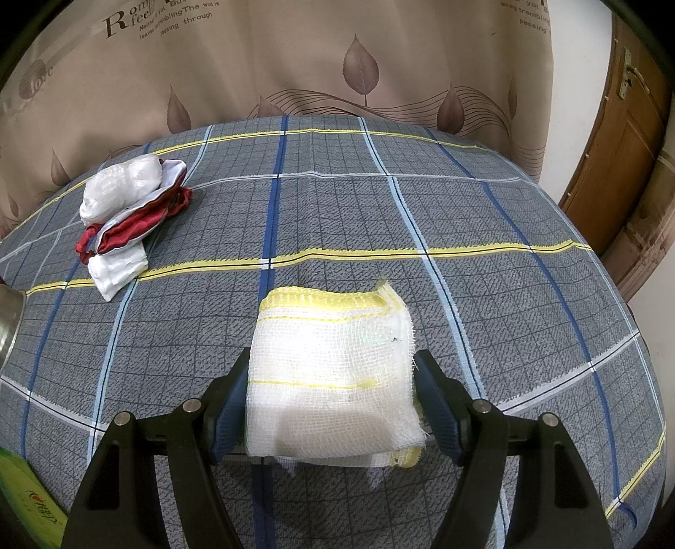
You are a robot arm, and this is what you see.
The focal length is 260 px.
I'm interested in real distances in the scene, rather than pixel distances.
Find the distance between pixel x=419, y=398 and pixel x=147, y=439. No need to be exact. 97 millimeters
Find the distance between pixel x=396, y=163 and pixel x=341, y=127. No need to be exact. 106 millimeters
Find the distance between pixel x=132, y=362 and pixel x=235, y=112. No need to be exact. 331 millimeters
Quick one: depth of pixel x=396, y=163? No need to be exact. 247 millimeters
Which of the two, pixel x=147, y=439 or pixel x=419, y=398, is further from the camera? pixel x=419, y=398
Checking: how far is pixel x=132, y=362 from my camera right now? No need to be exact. 109 millimeters
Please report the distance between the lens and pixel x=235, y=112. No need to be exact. 282 millimeters
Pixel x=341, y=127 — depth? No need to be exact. 293 millimeters
